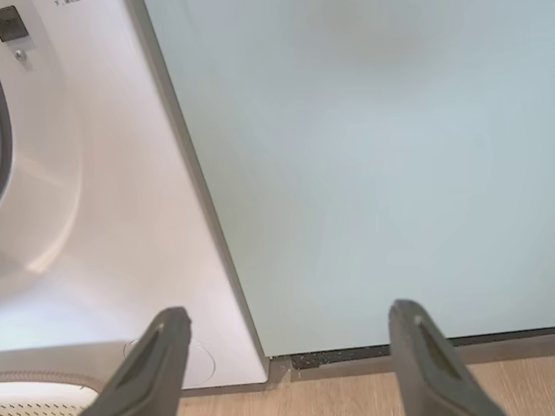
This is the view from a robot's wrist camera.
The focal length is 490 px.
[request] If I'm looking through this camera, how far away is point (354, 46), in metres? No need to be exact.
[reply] From the viewpoint of this photo, point (354, 46) is 0.36 metres away.
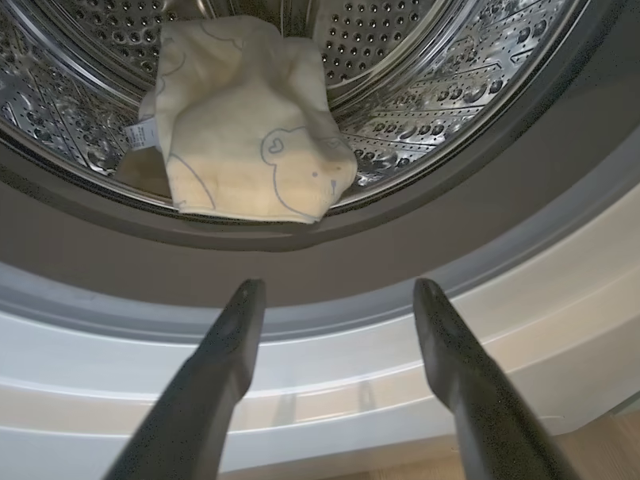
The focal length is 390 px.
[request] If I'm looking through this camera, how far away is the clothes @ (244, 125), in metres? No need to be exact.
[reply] From the viewpoint of this photo, the clothes @ (244, 125) is 0.22 metres away.
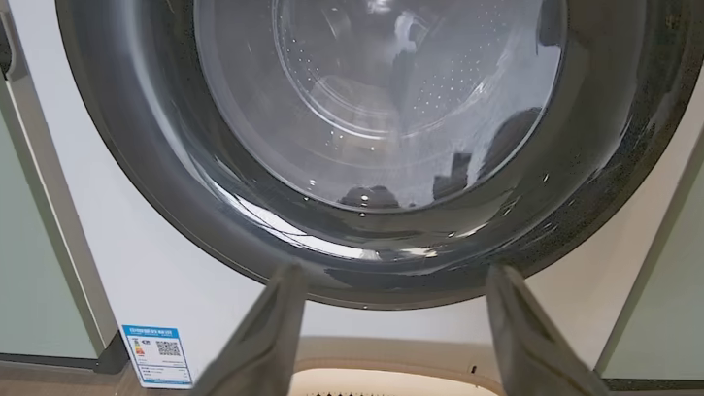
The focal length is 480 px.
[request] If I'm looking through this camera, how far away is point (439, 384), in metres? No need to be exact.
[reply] From the viewpoint of this photo, point (439, 384) is 0.53 metres away.
